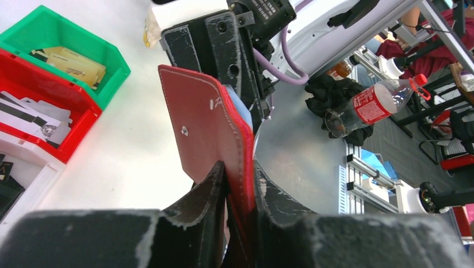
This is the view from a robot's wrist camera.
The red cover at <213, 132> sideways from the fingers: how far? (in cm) left: 1.3 centimetres
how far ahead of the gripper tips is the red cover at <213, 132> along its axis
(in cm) 0.6 centimetres
